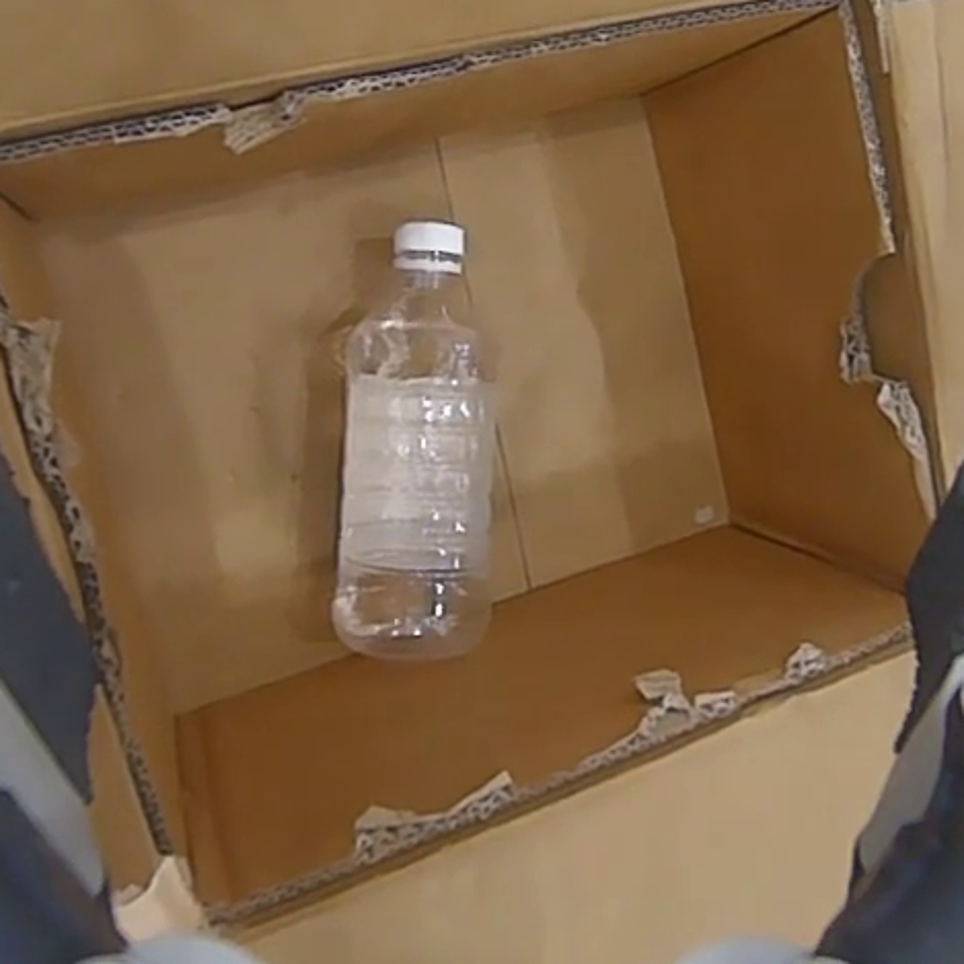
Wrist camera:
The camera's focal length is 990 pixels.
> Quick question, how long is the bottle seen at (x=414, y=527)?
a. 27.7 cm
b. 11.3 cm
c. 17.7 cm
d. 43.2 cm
c. 17.7 cm
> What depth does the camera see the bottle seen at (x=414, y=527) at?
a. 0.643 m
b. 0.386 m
b. 0.386 m
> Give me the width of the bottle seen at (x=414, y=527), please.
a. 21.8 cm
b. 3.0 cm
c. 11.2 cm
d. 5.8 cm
d. 5.8 cm
